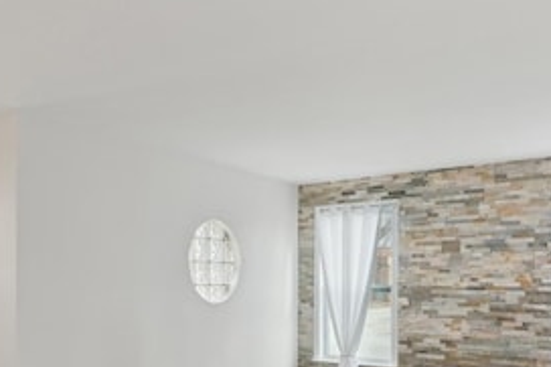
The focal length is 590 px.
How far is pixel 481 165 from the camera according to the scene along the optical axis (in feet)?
18.3

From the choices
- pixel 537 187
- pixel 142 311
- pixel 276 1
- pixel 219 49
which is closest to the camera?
pixel 276 1

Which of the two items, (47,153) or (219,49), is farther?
(47,153)

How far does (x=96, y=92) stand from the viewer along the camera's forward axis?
3396mm

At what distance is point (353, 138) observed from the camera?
459 centimetres

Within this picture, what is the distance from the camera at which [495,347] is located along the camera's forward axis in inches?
207

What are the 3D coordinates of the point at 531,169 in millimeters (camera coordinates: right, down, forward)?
(2186, -82, 5351)

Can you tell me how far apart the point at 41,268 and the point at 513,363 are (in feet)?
13.2

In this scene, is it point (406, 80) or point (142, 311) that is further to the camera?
point (142, 311)

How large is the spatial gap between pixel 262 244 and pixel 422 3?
12.3ft

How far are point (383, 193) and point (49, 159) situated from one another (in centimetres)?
337

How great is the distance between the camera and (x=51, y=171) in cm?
382

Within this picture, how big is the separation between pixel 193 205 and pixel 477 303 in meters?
2.70

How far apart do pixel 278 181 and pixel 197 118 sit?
2.38 m

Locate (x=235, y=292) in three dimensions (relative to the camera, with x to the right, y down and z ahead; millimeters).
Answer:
(-378, 1037, 5425)

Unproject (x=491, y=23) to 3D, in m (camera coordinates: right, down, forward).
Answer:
(0.87, -0.63, 2.64)

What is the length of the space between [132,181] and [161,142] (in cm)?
38

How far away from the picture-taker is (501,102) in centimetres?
373

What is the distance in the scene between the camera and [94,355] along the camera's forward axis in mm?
3908

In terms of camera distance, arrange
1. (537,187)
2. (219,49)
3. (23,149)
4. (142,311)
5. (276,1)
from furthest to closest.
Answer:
(537,187) → (142,311) → (23,149) → (219,49) → (276,1)

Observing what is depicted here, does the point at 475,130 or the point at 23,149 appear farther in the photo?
the point at 475,130

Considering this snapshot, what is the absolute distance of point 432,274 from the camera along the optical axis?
5.65 metres

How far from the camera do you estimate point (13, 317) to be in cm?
345
